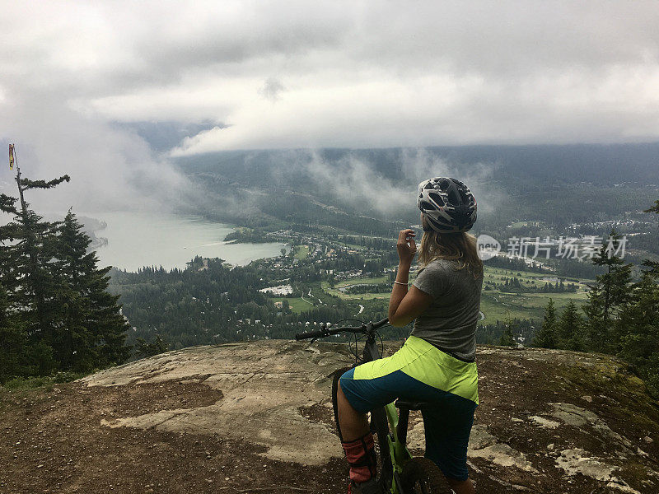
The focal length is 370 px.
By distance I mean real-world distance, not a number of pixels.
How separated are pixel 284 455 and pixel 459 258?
12.2ft

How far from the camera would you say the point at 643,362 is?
1235cm

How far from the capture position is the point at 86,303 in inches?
711

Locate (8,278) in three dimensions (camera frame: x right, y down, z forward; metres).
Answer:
(-14.16, 1.40, 16.53)

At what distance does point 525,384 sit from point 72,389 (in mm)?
8217

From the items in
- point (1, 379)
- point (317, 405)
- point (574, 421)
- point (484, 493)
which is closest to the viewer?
point (484, 493)

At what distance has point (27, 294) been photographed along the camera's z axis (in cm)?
1692

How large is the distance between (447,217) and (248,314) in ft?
255

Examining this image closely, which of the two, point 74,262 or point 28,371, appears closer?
point 28,371

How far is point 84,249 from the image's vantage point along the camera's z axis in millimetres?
18922

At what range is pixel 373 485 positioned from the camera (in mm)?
2957

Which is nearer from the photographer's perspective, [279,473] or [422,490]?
[422,490]

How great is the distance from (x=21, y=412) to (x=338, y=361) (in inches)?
217

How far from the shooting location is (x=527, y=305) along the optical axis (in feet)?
259

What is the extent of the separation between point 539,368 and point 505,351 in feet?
3.36

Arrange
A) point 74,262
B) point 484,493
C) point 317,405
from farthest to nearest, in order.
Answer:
point 74,262, point 317,405, point 484,493

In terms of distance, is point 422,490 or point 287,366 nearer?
point 422,490

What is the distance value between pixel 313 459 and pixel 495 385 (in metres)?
3.53

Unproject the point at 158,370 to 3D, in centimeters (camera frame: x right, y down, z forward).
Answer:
(-366, 266, 802)

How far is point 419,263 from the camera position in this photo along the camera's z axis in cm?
279

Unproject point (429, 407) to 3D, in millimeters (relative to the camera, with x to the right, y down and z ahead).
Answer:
(709, 1141, 2652)

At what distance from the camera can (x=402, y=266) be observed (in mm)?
2773

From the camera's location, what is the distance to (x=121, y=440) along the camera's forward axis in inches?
207
